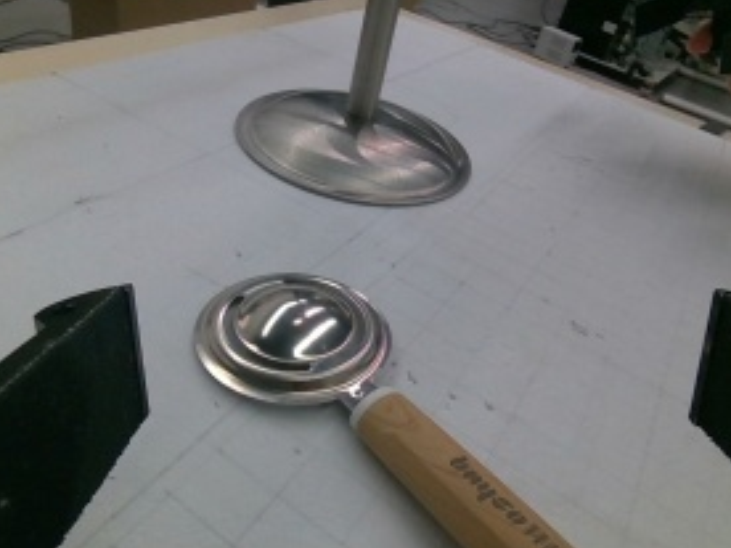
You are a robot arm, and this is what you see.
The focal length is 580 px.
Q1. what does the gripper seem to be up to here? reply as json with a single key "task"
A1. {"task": "reaching to pick up the metal kitchen tool with the wooden handle"}

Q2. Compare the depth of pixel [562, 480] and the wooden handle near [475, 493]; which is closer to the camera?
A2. the wooden handle near [475, 493]

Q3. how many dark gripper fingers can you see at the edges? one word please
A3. two

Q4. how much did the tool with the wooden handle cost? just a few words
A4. can't tell from the photo

